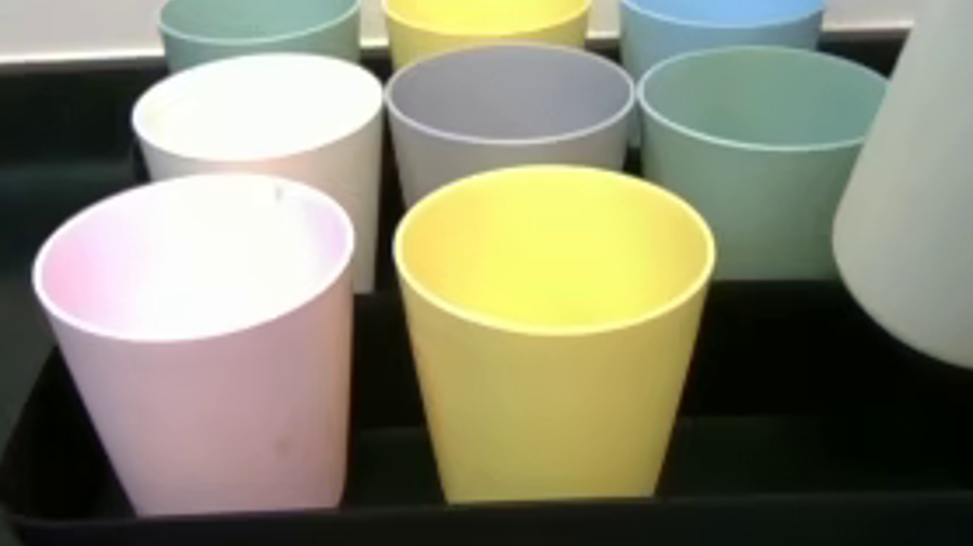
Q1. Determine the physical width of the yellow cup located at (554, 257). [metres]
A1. approx. 0.063 metres

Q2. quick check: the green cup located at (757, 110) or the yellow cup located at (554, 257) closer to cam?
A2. the yellow cup

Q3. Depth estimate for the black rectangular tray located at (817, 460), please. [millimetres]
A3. approx. 328 millimetres

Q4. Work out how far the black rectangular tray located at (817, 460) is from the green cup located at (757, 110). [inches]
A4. approx. 5.4 inches

